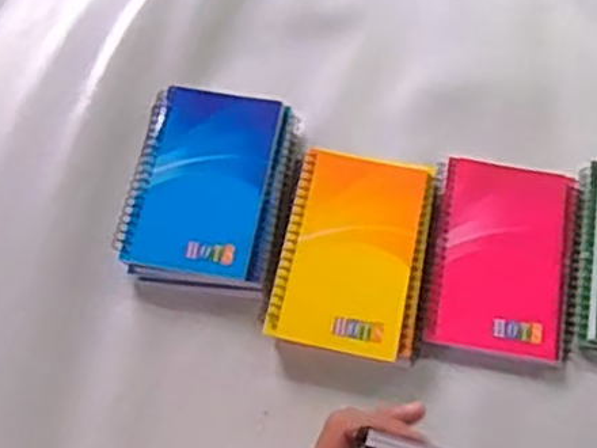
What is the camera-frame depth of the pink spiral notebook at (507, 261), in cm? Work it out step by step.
Opposite edges: (514, 167), (489, 358)
Real size across the line of sight ≈ 12.5 cm
Size in the image = √((514 − 489)² + (358 − 167)²) = 193 px
Focal length ≈ 850 px
Depth = focal length × real size / size in the image = 850 × 12.5 / 193 = 55.1 cm
